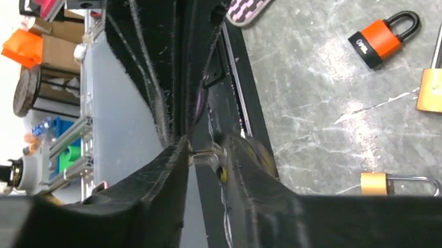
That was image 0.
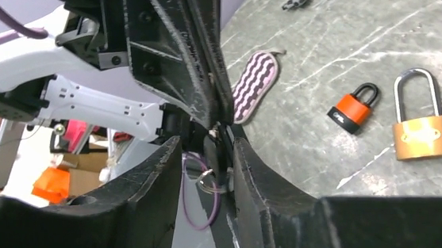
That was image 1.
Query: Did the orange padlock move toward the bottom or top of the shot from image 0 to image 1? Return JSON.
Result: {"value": "bottom"}
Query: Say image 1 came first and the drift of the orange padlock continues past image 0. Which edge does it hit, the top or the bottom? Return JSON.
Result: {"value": "the top"}
